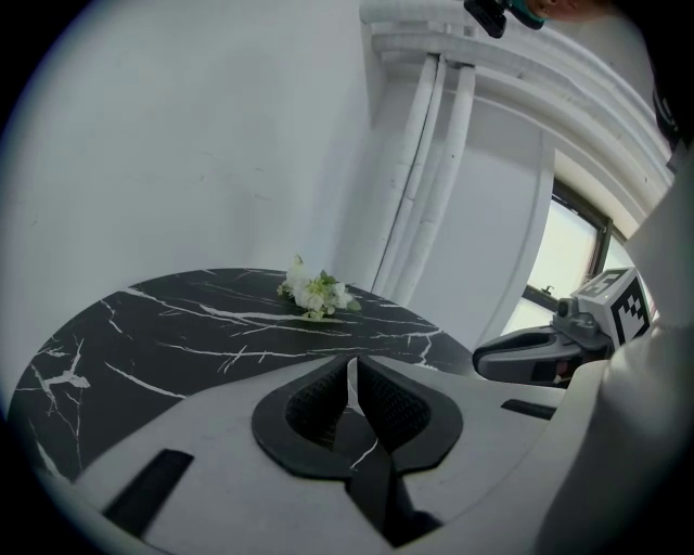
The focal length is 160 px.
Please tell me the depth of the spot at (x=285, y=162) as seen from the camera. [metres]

roughly 0.441 m

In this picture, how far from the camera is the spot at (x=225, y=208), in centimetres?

roughly 34.1 cm

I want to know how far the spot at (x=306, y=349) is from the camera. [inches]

roughly 9.2 in

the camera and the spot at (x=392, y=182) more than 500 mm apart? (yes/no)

yes

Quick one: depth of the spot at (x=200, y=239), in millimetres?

roughly 309 mm

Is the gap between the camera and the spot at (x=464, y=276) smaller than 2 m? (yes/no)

yes

